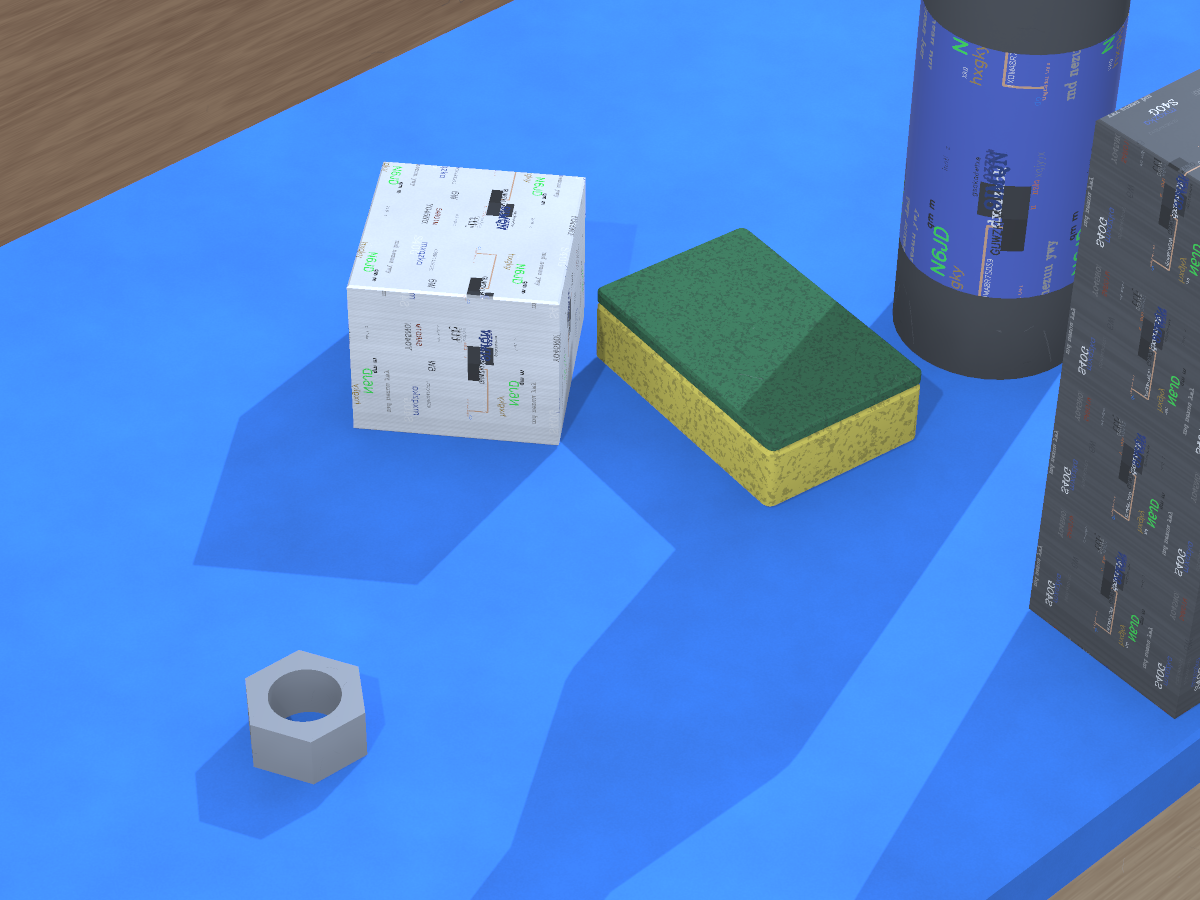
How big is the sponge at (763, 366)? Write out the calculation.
Actual span ≈ 11.7 cm
Opposite edges: (650, 266), (868, 460)
Span in the image = √((868 - 650)² + (460 - 266)²) = 292 px
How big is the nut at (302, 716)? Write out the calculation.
Actual span ≈ 3.9 cm
Opposite edges: (249, 723), (364, 710)
Span in the image = √((364 - 249)² + (723 - 710)²) = 116 px
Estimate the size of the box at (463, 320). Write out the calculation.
Actual span ≈ 10.3 cm
Opposite edges: (454, 436), (475, 169)
Span in the image = √((475 - 454)² + (436 - 169)²) = 268 px
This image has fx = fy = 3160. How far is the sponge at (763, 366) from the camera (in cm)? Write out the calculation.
Depth = focal length × actual span / span in the image = 3160 × 11.7 / 292 = 126.6 cm
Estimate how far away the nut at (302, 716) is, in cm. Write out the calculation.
Depth = focal length × actual span / span in the image = 3160 × 3.9 / 116 = 106.2 cm
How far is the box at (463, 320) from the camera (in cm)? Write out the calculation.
Depth = focal length × actual span / span in the image = 3160 × 10.3 / 268 = 121.4 cm
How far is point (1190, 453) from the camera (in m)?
1.023
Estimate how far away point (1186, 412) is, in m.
1.017
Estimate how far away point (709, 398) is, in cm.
117.2
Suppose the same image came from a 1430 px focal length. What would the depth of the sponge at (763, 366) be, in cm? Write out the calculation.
Depth = focal length × actual span / span in the image = 1430 × 11.7 / 292 = 57.3 cm
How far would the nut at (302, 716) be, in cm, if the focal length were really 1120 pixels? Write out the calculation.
Depth = focal length × actual span / span in the image = 1120 × 3.9 / 116 = 37.7 cm
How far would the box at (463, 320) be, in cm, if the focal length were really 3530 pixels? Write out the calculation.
Depth = focal length × actual span / span in the image = 3530 × 10.3 / 268 = 135.7 cm
